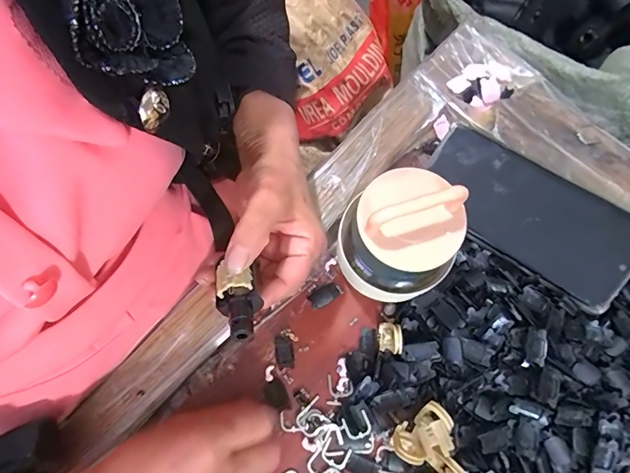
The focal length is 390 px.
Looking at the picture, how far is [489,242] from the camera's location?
1.005 ft

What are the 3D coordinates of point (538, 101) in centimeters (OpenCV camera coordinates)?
(18.9, -11.4, 32.6)

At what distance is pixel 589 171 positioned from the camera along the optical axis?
300mm

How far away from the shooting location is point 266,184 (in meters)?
0.238

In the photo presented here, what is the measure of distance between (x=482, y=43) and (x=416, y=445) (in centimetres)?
34.2

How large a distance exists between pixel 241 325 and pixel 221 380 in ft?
0.364

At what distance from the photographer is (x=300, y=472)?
0.281 meters

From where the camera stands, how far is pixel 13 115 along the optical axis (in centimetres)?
14.1

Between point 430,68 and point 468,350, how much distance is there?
24.3cm

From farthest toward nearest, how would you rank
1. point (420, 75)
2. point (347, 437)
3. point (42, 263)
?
1. point (420, 75)
2. point (347, 437)
3. point (42, 263)

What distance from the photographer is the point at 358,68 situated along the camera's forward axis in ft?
2.437

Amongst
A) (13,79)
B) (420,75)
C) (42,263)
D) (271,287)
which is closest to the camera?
(13,79)

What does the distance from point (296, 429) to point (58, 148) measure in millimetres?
239

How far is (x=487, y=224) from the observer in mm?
306

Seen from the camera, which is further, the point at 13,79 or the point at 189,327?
the point at 189,327

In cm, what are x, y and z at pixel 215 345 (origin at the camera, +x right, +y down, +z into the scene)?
(-7.4, 8.1, 29.0)

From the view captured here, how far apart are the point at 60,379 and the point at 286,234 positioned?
181 millimetres

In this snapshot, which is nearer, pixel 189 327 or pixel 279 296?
pixel 279 296

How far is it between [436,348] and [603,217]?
0.152 meters

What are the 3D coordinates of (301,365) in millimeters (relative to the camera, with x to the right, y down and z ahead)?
(-10, 100, 300)

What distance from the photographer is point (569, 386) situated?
26.3cm

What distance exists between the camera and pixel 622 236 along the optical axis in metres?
0.273

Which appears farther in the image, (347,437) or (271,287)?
(347,437)
